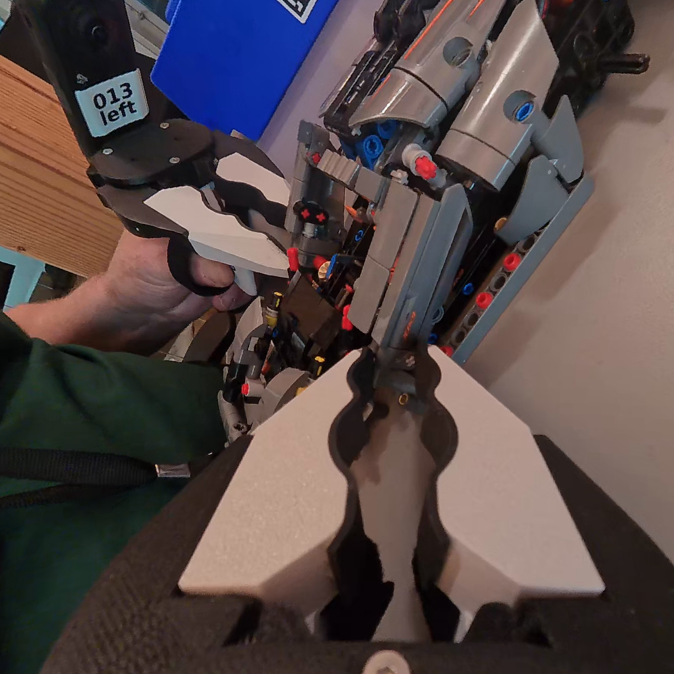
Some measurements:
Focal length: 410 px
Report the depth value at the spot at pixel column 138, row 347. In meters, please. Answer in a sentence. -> The z-distance from the camera to the spot at pixel column 138, row 347 is 0.411 meters.
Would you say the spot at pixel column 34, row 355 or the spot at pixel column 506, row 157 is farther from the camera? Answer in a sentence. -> Between the spot at pixel column 34, row 355 and the spot at pixel column 506, row 157, the more distant from the lens is the spot at pixel column 34, row 355.
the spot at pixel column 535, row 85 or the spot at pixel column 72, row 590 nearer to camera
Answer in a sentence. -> Of the spot at pixel column 535, row 85 and the spot at pixel column 72, row 590, the shallower in depth is the spot at pixel column 535, row 85.
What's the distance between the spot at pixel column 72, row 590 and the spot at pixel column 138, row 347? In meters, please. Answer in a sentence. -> The distance of the spot at pixel column 72, row 590 from the spot at pixel column 138, row 347 is about 0.226 meters.
